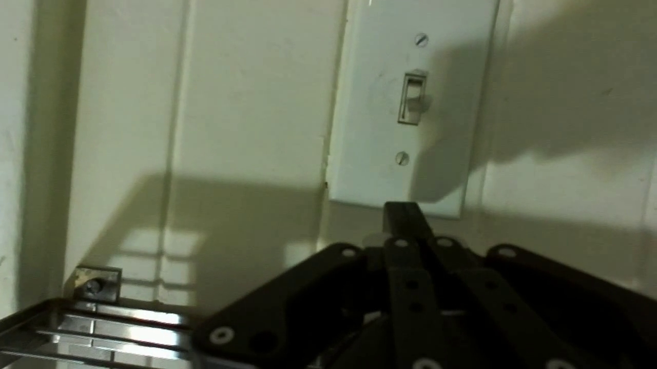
Prompt: Compute the norm of the vector from the shelf located at (148, 333) to the switch located at (412, 100). Roughly is fine. Write numbers in words.
Response: nineteen centimetres

Prompt: Where along the depth axis is the shelf located at (148, 333), counting from the camera? Roughly is fine. Write numbers in words.
Response: twenty centimetres

Prompt: The switch located at (412, 100): how long? Roughly is fine. Write numbers in words.
Response: three centimetres

